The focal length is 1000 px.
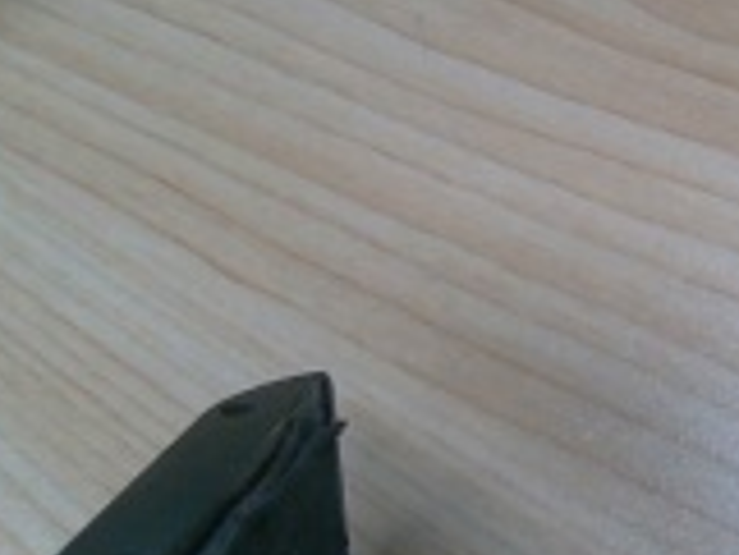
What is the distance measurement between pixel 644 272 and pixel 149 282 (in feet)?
0.199

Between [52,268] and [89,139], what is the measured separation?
2.1 centimetres

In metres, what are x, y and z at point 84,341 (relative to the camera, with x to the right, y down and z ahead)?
(-0.032, 0.008, 0.129)

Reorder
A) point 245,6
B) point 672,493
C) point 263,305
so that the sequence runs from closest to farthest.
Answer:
point 672,493 → point 263,305 → point 245,6

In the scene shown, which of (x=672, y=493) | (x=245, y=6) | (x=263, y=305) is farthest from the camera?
(x=245, y=6)

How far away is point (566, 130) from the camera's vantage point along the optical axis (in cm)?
13.4

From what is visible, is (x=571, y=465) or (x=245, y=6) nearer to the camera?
(x=571, y=465)

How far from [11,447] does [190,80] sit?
0.187 feet

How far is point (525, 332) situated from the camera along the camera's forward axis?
0.118 m

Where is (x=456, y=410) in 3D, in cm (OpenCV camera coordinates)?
(1.0, 1.5, 11.3)

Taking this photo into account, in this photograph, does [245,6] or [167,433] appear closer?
[167,433]

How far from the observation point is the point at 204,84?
5.94 inches

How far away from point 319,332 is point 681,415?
44 mm

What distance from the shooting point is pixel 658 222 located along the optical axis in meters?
0.123

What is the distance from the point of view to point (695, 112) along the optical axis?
13.3 centimetres

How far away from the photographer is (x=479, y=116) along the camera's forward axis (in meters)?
0.138

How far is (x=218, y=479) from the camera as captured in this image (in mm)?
74

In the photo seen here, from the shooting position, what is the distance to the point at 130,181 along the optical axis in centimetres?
14.3

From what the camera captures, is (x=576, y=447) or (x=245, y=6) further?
(x=245, y=6)

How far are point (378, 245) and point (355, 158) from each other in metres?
0.015

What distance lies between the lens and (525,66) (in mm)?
143

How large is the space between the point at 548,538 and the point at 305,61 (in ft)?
0.261

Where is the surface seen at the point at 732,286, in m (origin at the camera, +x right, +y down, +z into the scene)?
(0.044, 0.001, 0.116)
